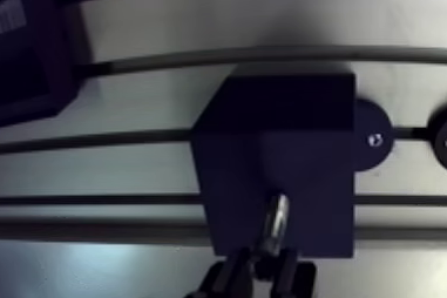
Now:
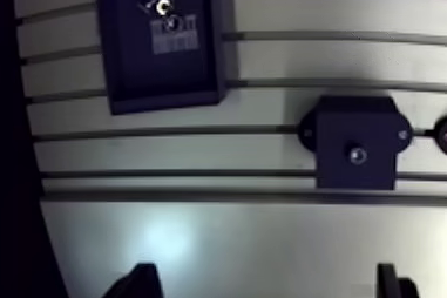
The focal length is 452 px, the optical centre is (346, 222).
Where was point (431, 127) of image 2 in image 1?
[423, 123]
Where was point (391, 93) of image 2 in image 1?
[351, 66]
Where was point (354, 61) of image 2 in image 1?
[282, 14]
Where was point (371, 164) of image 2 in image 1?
[301, 217]
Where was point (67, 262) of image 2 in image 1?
out of view
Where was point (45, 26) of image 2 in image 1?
out of view
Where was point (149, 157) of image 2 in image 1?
[12, 182]
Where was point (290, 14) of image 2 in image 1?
out of view
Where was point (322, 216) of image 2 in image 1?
hidden
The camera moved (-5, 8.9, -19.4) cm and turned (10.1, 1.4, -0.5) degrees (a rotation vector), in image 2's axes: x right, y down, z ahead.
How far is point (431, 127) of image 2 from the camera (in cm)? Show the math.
In image 1: (423, 123)
Lens distortion: small
With the camera's turn undone = (423, 123) rotated by (-10.1, -1.4, 0.5) degrees = (411, 205)
Parallax in y = 205 − 127 = 78 px
Pixels from centre = 205 − 222 = -17 px
Depth = (focal length × move down − pixels from centre × move ahead) / parallax = (452 × 8.9 − (-17) × (-19.4)) / 78 = (4022.8 − 329.8) / 78 = 3693 / 78 = 47.3 cm
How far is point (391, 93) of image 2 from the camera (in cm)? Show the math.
In image 1: (351, 66)
Lens distortion: too large to triangulate
Depth ≈ 44.6 cm
